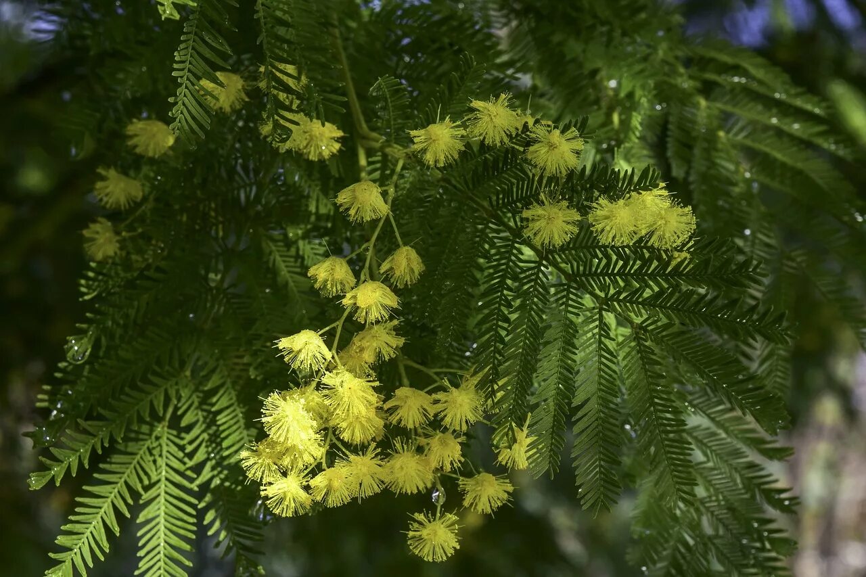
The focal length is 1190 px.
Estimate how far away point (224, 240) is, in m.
0.216
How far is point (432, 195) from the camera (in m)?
0.189
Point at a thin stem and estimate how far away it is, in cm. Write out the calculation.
Pixel: (352, 90)
Endpoints: (334, 15), (364, 144)
Span in the image = √((364 - 334)² + (144 - 15)²) = 132 px
Actual span ≈ 2.2 cm
Distance from the camera = focal length × actual span / span in the image = 1190 × 2.2 / 132 = 19.8 cm
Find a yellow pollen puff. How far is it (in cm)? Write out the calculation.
Pixel: (291, 423)
Endpoints: (266, 398), (318, 450)
Span in the image = √((318 - 266)² + (450 - 398)²) = 74 px
Actual span ≈ 1.0 cm
Distance from the camera = focal length × actual span / span in the image = 1190 × 1.0 / 74 = 16.1 cm
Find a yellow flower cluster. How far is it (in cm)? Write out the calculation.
Pixel: (344, 378)
Endpoints: (344, 502), (475, 101)
Span in the image = √((475 - 344)² + (502 - 101)²) = 422 px
Actual span ≈ 6.3 cm
Distance from the camera = focal length × actual span / span in the image = 1190 × 6.3 / 422 = 17.8 cm
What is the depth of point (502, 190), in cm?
18.4
